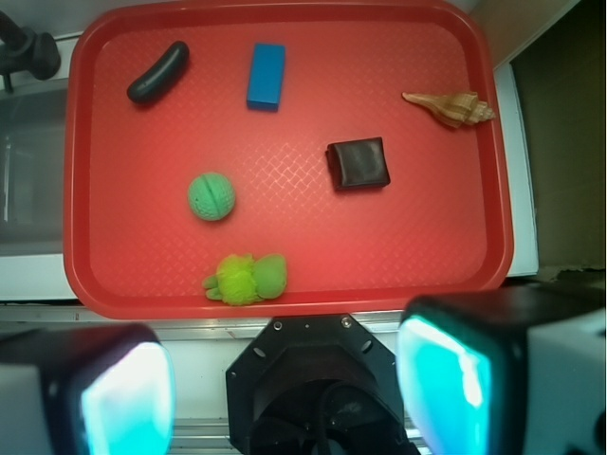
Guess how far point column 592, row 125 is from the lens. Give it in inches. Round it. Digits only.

9

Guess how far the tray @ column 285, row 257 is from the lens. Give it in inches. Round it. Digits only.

11

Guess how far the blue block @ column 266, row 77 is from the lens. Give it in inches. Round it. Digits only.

11

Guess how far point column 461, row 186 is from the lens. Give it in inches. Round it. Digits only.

12

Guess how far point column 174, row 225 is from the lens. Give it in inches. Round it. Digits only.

11

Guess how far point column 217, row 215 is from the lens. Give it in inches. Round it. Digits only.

10

